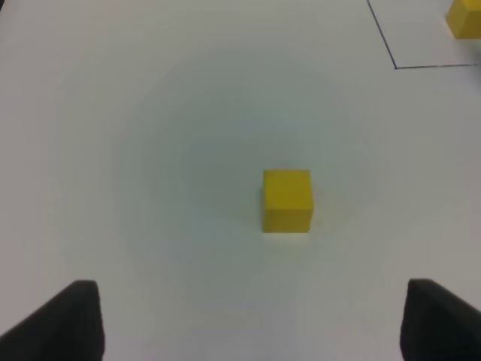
- gripper opening for the yellow cube located at (287,200): 4.0 centimetres
